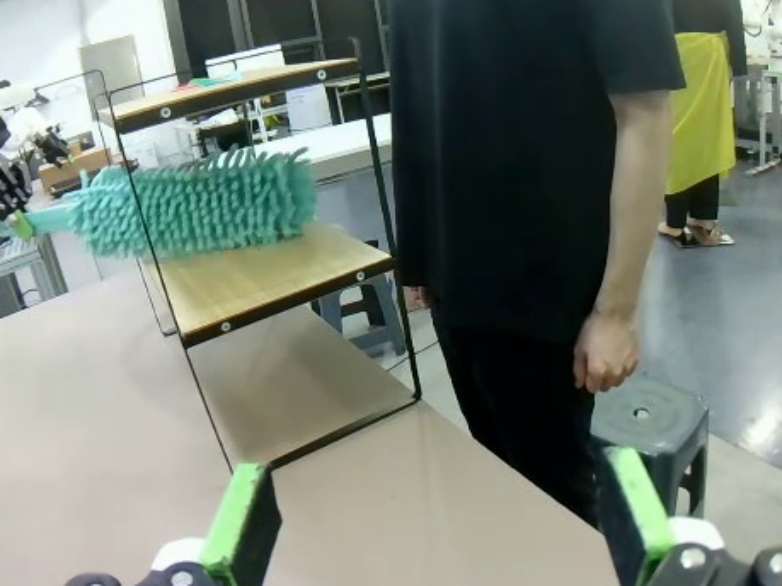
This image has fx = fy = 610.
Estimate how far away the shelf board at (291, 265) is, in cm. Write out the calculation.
Actual size ≈ 19.6 cm
Opposite edges: (170, 305), (361, 242)
Apparent size = √((361 − 170)² + (305 − 242)²) = 201 px
Distance = focal length × actual size / apparent size = 610 × 19.6 / 201 = 59.5 cm
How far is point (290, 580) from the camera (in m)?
0.428
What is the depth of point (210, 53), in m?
5.946
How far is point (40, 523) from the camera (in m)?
0.503
